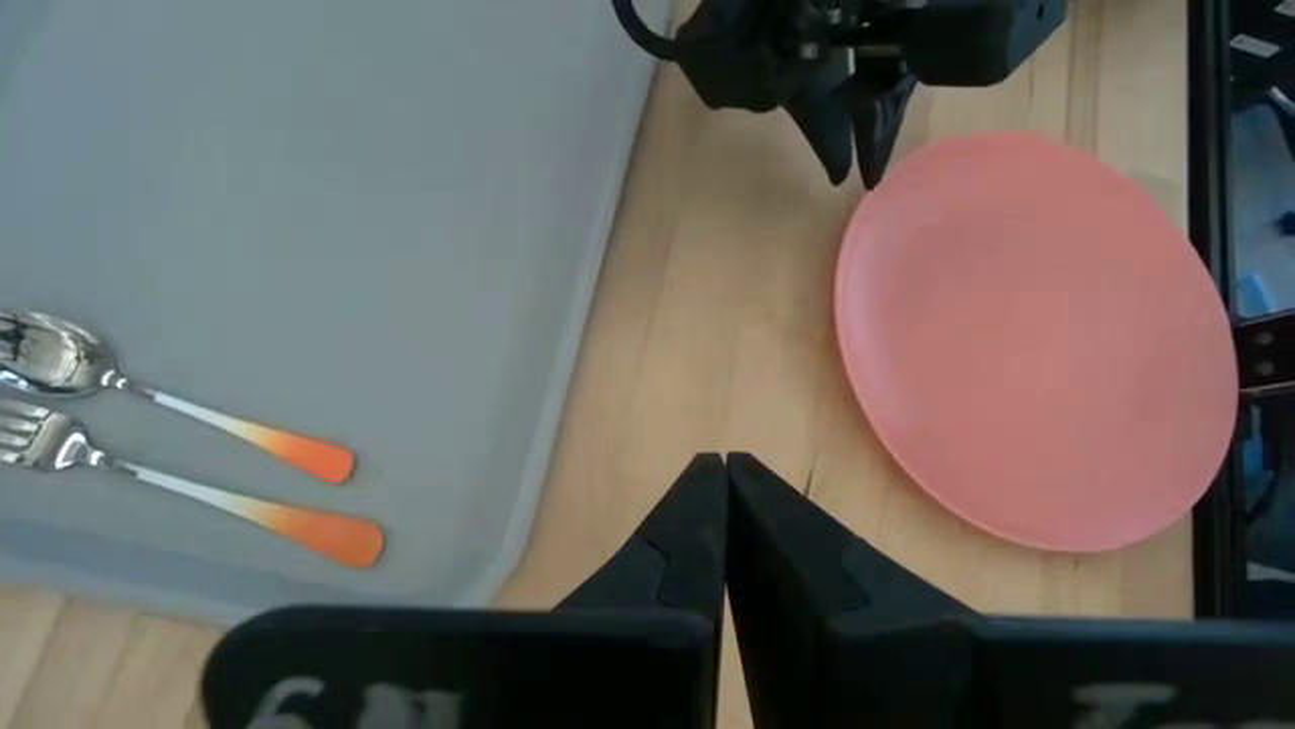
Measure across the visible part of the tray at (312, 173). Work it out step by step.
Physical size ≈ 25.8 cm
Edges: (47, 310), (585, 310)
Apparent size = 585 - 47 = 538 px
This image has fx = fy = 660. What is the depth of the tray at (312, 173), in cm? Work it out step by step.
Depth = focal length * physical size / apparent size = 660 * 25.8 / 538 = 31.7 cm
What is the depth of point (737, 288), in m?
0.372
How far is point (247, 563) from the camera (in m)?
0.295
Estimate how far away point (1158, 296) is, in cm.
40.0
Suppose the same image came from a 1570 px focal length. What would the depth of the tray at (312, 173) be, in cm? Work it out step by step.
Depth = focal length * physical size / apparent size = 1570 * 25.8 / 538 = 75.3 cm
